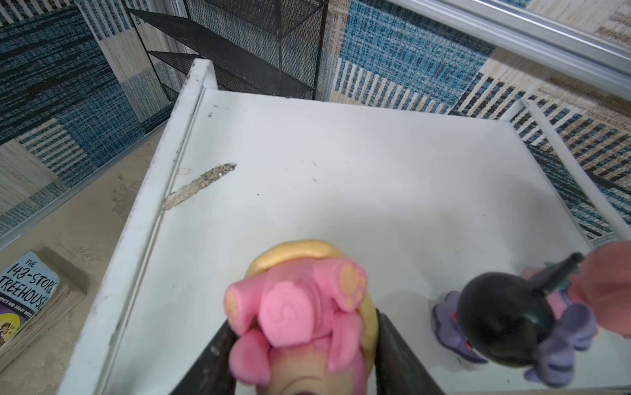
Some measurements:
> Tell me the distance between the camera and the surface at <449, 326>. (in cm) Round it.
12
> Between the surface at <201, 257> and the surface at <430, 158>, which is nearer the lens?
surface at <201, 257>
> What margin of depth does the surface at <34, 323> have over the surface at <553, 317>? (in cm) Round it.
24
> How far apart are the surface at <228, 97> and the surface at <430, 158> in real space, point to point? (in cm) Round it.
18
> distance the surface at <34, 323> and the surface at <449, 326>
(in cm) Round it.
54
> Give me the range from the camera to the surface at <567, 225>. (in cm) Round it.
18
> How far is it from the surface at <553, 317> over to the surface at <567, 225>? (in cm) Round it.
13
